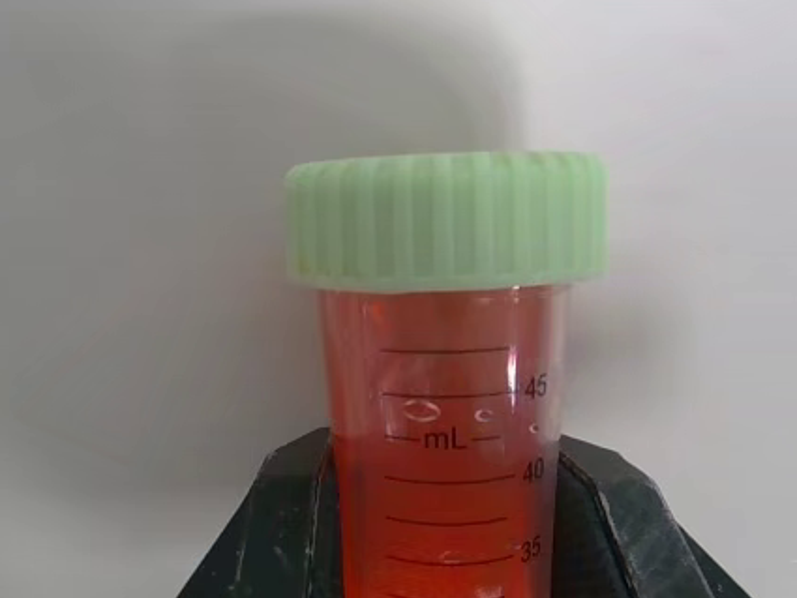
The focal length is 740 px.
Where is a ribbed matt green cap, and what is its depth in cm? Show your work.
Pixel: (430, 220)
Edges: (291, 228), (604, 215)
Size in pixels = √((604 − 291)² + (228 − 215)²) = 313 px
Actual size ≈ 3.2 cm
Depth = focal length × actual size / size in pixels = 740 × 3.2 / 313 = 7.6 cm
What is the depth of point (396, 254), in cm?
7.1
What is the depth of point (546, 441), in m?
0.080
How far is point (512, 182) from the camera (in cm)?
6.8
